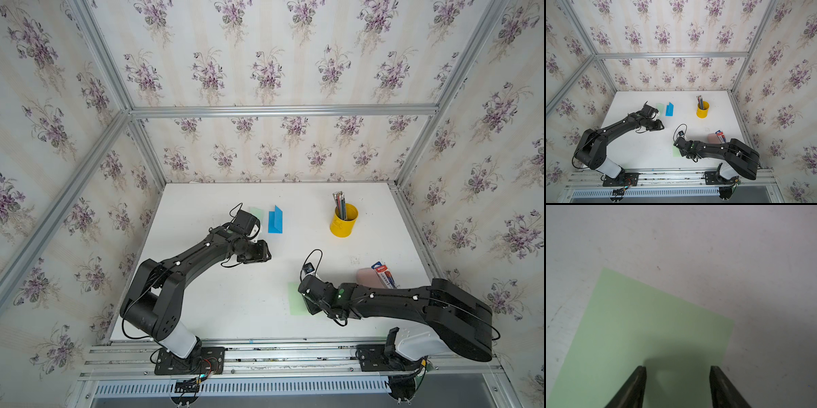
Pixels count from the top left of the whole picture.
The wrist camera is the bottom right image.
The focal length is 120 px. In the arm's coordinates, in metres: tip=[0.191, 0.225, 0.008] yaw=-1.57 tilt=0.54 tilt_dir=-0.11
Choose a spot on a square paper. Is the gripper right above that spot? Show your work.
Square paper: at (651, 326)
Where the gripper would land: (675, 369)
Error right in the picture ~ -0.021 m
Error up in the picture ~ 0.032 m
Picture right, in the arm's axes = (cos(yaw), sin(yaw)) = (cos(-1.57), sin(-1.57)) = (0.001, -1.000)
Picture up, in the arm's axes = (-sin(yaw), cos(yaw)) = (1.000, 0.001)
Move = error right * picture right + error up * picture up = -0.021 * (0.001, -1.000) + 0.032 * (1.000, 0.001) = (0.032, 0.021) m
Goal = tip + move = (0.191, 0.225) + (0.032, 0.021) = (0.223, 0.246) m
Distance to move = sqrt(0.032**2 + 0.021**2) = 0.038 m
Lined up (within 0.02 m)? 0.038 >= 0.02, so no
